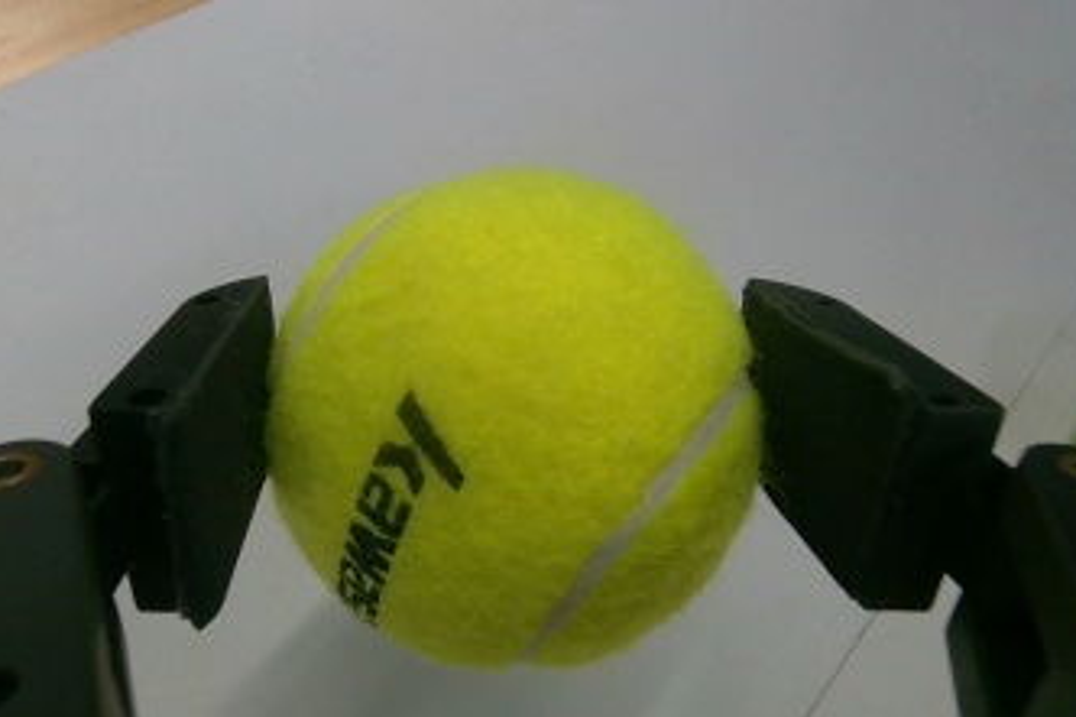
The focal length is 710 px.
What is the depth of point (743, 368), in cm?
7.5
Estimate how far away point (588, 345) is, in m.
0.062
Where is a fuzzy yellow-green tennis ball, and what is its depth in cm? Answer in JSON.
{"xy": [513, 413], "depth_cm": 6.1}
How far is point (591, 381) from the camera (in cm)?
6.2
